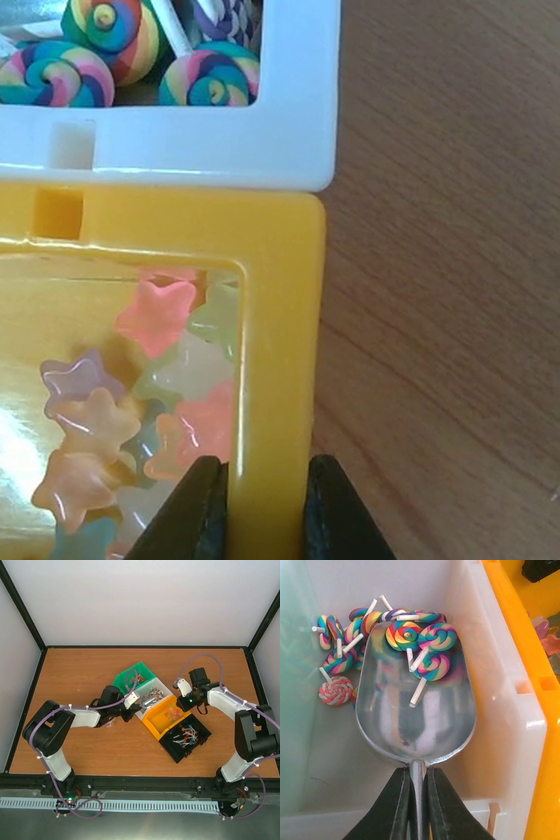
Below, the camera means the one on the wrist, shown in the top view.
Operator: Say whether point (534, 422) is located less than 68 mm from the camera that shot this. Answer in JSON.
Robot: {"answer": false}
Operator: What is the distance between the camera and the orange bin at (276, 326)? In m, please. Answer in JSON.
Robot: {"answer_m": 0.079}
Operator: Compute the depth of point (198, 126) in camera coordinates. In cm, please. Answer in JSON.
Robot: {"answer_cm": 8.0}
